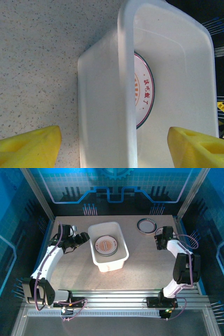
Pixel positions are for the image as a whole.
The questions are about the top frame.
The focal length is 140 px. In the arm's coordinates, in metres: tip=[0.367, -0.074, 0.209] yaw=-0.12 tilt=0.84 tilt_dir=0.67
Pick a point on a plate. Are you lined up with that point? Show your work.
Plate: at (143, 94)
Spot straight below the gripper: (49, 109)
Error right in the image ≈ 0.207 m
Error up in the image ≈ 0.030 m
Image right, in the arm's axes = (cos(yaw), sin(yaw)) = (cos(-0.12), sin(-0.12)) = (0.993, -0.120)
Image up, in the arm's axes = (-sin(yaw), cos(yaw)) = (0.120, 0.993)
Move = error right · image right + error up · image up = 0.207 · (0.993, -0.120) + 0.030 · (0.120, 0.993) = (0.209, 0.005) m
Goal = tip + move = (0.367, -0.074) + (0.209, 0.005) = (0.576, -0.069) m
Distance to move = √(0.209² + 0.005²) = 0.209 m
Lined up (within 0.02 m)? 0.209 ≥ 0.02, so no
